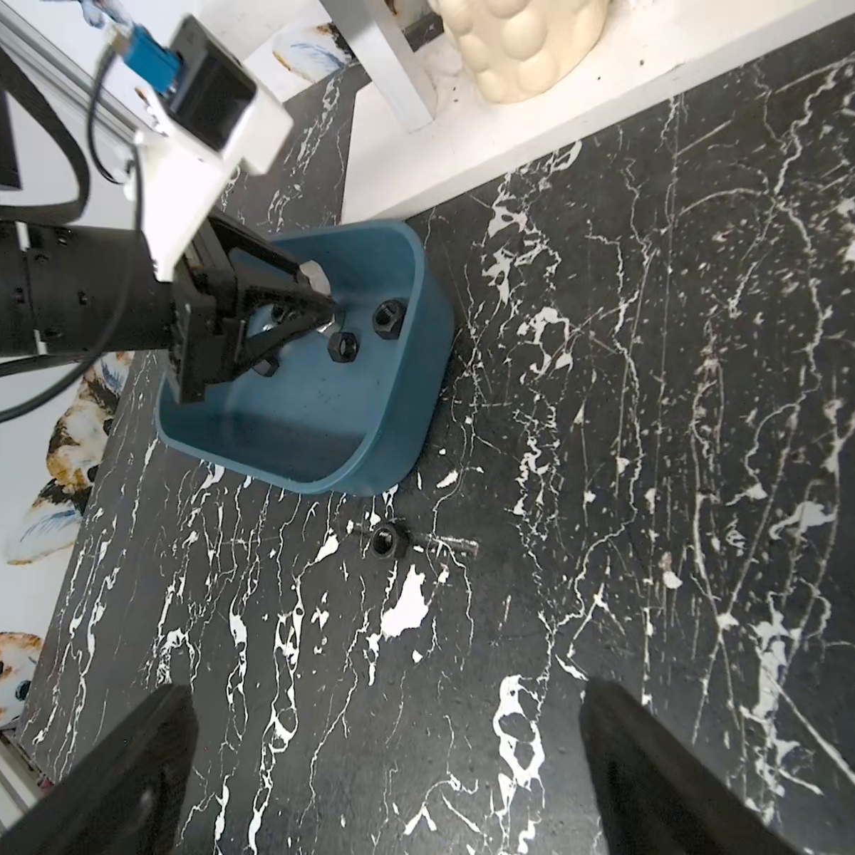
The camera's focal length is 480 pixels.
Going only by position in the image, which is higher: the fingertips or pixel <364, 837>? the fingertips
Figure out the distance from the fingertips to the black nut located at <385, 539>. 0.207 metres
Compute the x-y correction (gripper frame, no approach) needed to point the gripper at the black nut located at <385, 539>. 0.004 metres left and 0.103 metres down
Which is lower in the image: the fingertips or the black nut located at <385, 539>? the fingertips
